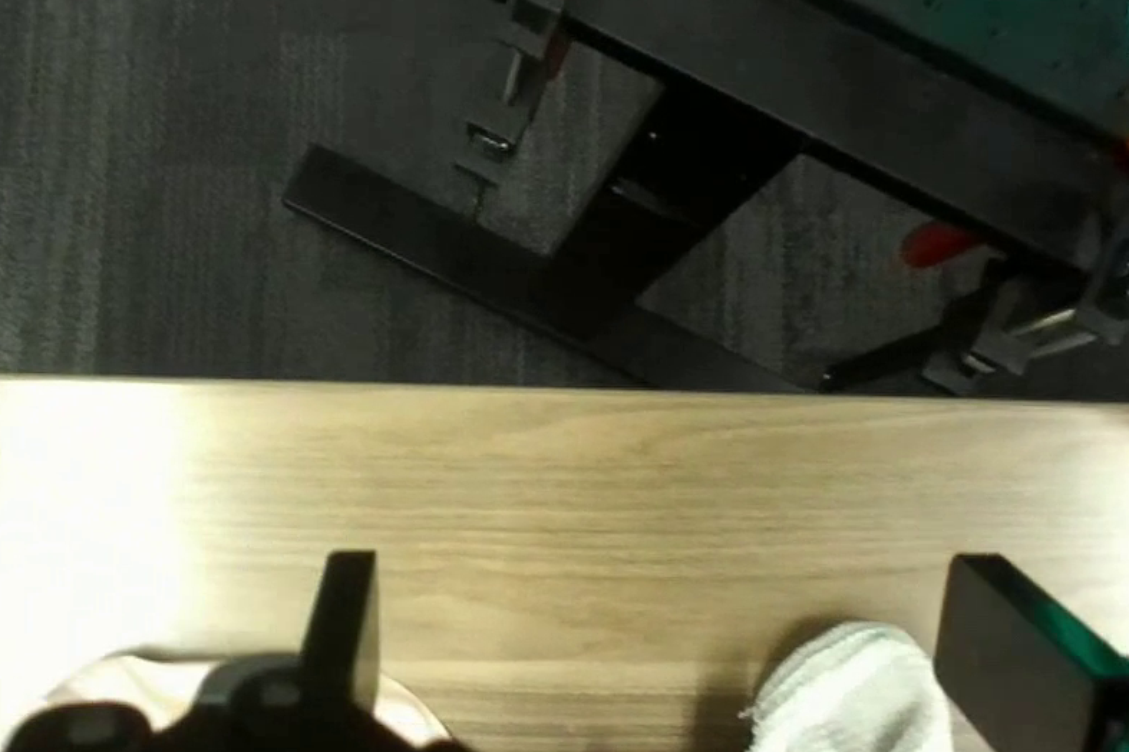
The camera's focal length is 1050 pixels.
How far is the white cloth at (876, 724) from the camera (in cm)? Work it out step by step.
Real size ≈ 7.1 cm
Opposite edges: (752, 716), (949, 729)
Apparent size = sqrt((949 - 752)^2 + (729 - 716)^2) = 197 px
Distance from the camera = focal length * real size / apparent size = 1050 * 7.1 / 197 = 37.8 cm
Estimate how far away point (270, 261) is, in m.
1.12
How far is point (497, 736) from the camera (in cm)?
40.1
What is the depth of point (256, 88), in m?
1.13
